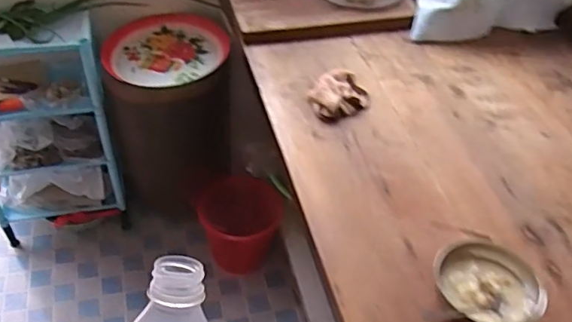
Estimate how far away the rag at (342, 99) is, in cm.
113.4
